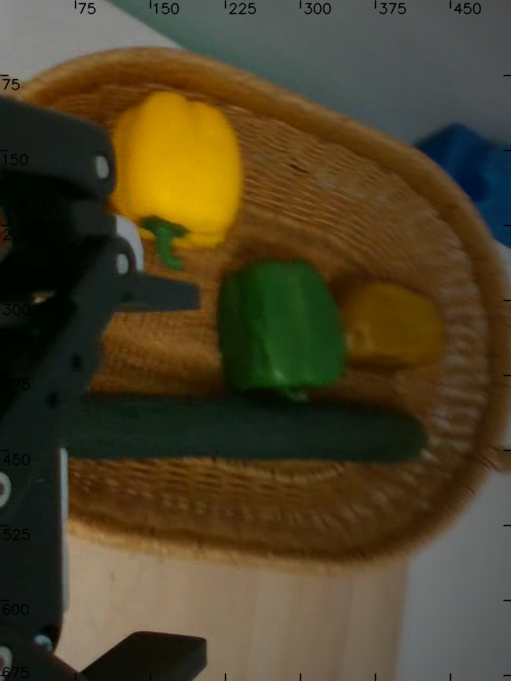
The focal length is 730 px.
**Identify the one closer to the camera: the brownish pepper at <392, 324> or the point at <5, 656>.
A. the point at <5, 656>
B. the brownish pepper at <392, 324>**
A

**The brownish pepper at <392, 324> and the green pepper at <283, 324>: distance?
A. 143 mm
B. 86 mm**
B

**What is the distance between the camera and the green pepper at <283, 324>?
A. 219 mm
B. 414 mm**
B

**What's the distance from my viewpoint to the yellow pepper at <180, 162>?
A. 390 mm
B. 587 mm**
A

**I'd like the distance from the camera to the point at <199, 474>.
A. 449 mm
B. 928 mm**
A

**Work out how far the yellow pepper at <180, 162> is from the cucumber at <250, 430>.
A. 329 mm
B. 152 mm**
B

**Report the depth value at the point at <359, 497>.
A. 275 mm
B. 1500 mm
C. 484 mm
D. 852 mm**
C

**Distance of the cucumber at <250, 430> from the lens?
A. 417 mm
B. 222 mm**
A

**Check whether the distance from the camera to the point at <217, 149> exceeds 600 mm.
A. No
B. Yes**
A

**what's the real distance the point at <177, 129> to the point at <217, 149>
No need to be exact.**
25 mm

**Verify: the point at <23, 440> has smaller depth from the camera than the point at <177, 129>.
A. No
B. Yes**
B

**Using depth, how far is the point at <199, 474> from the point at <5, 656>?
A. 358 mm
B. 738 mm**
A

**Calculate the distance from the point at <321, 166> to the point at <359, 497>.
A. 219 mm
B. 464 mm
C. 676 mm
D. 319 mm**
A

